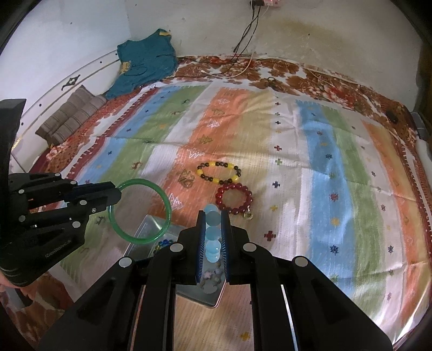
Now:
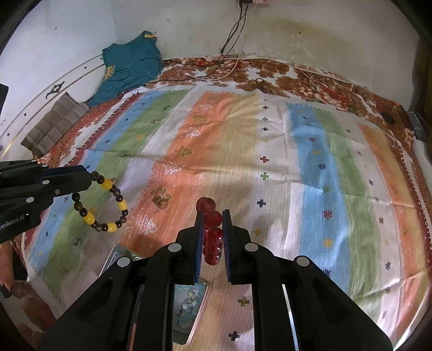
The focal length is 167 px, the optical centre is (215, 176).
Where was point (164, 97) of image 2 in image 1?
[182, 92]
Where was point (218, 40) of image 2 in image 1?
[231, 40]
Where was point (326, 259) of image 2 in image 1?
[334, 236]
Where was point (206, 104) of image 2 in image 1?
[224, 99]
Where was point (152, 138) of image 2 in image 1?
[174, 127]
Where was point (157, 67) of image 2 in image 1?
[172, 64]
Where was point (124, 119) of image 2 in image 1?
[144, 111]
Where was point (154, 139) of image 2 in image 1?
[177, 128]
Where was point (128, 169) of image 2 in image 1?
[153, 153]
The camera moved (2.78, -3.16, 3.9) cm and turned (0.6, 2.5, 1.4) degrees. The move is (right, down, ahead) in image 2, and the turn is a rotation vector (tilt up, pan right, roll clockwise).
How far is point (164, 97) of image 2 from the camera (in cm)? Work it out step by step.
Match in image 1: (182, 92)
Lens distortion: too large to triangulate
Estimated depth ≈ 57.3 cm
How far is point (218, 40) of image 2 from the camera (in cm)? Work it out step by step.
Match in image 1: (231, 40)
Lens distortion: too large to triangulate
Estimated depth ≈ 70.6 cm
